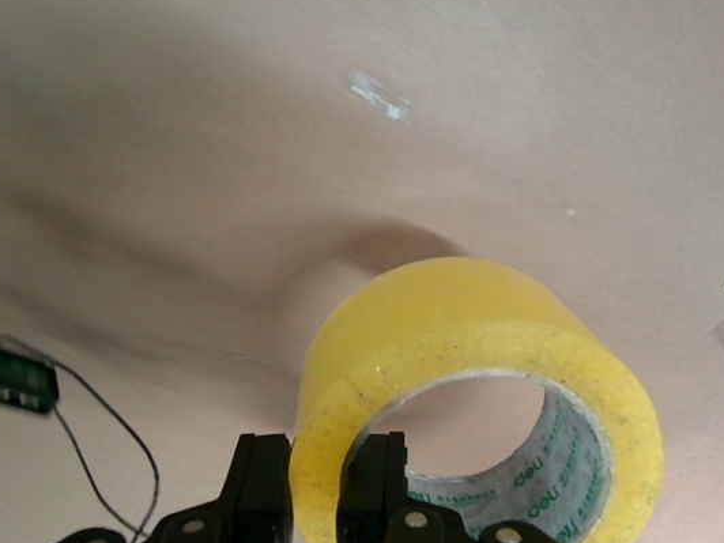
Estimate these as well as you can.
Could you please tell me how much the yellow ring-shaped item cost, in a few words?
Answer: Sorry, the photo can't show that.
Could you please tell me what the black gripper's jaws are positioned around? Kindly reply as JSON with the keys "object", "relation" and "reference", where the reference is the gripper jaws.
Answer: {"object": "roll of tape", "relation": "held between", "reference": "black gripper jaws"}
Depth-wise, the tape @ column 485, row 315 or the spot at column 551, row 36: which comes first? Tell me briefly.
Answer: Going with the tape @ column 485, row 315.
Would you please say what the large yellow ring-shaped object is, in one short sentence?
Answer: It is a roll of packing tape.
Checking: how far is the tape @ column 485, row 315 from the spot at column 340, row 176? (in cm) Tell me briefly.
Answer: ~11.4cm
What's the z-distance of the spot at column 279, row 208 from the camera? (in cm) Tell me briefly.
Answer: The camera is 21.9cm from the spot at column 279, row 208.
